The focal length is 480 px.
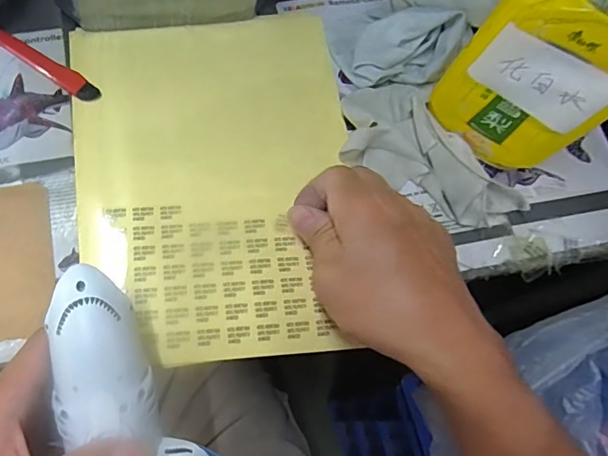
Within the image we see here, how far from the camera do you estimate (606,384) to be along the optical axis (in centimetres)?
38.8

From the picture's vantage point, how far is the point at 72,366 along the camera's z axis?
0.742 feet

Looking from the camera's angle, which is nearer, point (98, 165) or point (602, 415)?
point (98, 165)

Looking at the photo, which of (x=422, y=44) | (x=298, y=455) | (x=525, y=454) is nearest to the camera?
(x=525, y=454)

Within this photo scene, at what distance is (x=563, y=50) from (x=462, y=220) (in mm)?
124

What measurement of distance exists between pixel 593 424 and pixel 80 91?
0.456m

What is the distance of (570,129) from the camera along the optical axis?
1.147 ft

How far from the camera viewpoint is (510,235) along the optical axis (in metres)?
0.394

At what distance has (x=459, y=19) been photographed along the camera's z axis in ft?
1.323

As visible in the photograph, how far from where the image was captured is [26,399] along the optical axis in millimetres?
227

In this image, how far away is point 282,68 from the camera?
0.404 meters

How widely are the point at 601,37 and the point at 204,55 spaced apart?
26.3 centimetres

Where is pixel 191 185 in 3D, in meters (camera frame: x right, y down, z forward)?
(-0.086, -0.032, 0.349)

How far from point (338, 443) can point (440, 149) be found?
0.805 meters

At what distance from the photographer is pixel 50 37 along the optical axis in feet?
1.222

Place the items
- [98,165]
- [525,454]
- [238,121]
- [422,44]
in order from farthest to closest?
[422,44] > [238,121] > [98,165] > [525,454]

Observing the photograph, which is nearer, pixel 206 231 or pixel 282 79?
pixel 206 231

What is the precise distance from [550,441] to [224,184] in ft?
0.786

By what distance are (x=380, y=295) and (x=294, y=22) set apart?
0.273 m

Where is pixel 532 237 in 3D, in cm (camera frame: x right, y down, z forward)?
(16.2, 0.6, 39.6)

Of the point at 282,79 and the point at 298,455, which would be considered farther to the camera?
the point at 298,455

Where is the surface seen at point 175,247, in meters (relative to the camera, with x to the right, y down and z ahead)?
(-0.091, 0.013, 0.326)

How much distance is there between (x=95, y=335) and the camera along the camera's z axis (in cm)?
23.1
